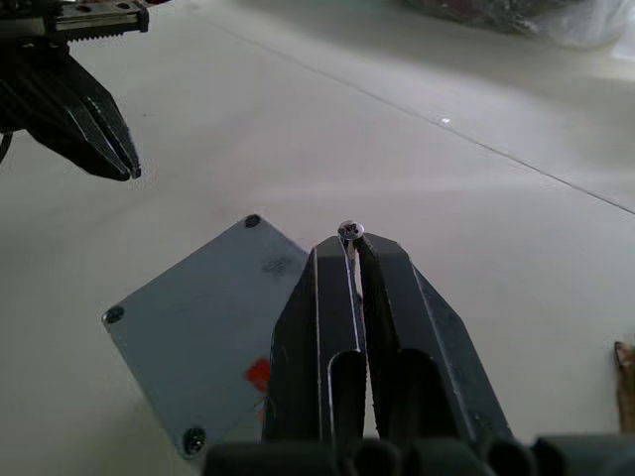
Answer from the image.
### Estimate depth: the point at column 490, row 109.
approximately 327 mm

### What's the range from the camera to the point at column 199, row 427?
approximately 114 mm

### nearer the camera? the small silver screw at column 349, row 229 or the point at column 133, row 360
the small silver screw at column 349, row 229

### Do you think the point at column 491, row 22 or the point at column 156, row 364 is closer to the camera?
the point at column 156, row 364

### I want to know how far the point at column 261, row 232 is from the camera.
approximately 166 mm

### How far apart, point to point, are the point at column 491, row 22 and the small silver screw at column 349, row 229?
approximately 420 mm

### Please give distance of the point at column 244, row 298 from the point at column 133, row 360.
approximately 43 mm

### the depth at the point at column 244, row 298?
approximately 143 mm

